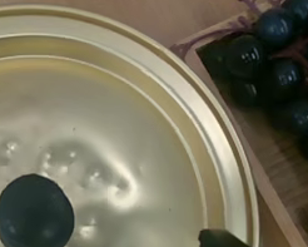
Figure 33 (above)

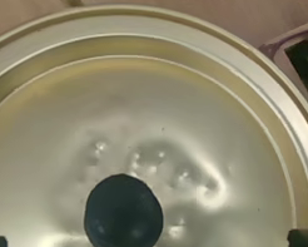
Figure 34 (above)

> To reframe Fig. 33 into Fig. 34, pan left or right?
Left.
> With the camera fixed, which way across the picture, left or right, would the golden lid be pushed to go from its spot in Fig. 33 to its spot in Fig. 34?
Right.
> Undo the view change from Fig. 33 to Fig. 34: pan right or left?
Right.
